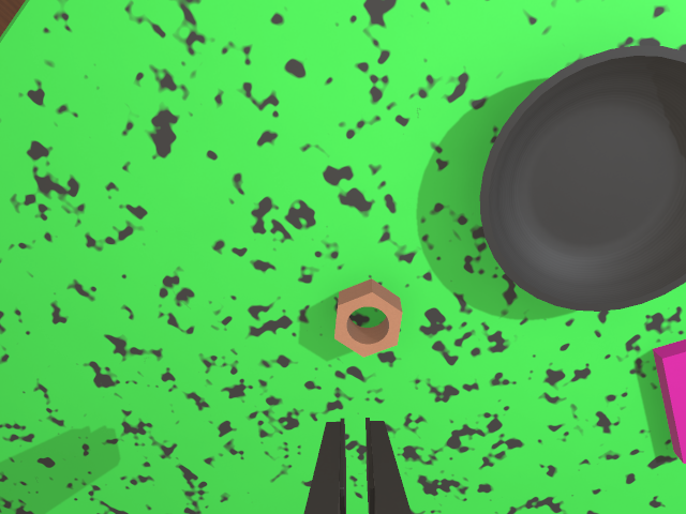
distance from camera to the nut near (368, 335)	8.2 inches
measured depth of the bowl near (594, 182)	7.3 inches
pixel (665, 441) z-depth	9.1 inches
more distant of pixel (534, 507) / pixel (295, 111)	pixel (534, 507)
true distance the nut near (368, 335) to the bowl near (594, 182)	4.1 inches
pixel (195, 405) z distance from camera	9.2 inches
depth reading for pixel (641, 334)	8.4 inches
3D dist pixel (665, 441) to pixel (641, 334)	2.4 inches
